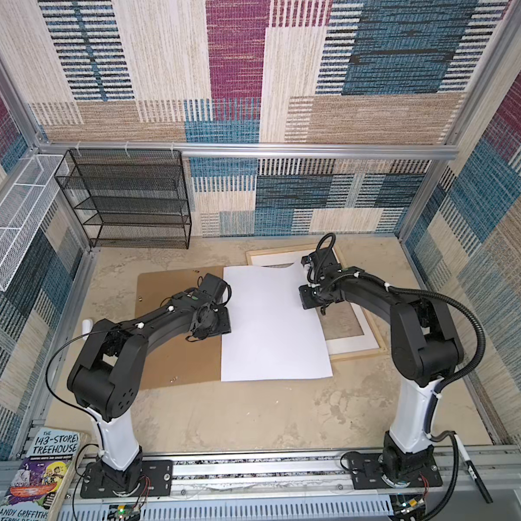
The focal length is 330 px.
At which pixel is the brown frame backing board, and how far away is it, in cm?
(156, 285), 113.1 cm
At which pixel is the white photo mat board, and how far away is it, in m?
(337, 346), 0.971 m
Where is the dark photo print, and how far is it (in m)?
(272, 337), 0.957 m
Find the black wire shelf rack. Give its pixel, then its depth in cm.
(123, 198), 112.6 cm
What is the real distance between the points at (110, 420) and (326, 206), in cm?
97.3
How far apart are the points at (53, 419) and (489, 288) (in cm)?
117.1
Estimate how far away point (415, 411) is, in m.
0.590
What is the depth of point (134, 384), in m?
0.513
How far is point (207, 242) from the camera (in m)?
1.231
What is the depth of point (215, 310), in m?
0.876
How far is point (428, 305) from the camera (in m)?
0.575
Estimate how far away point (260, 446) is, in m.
0.793
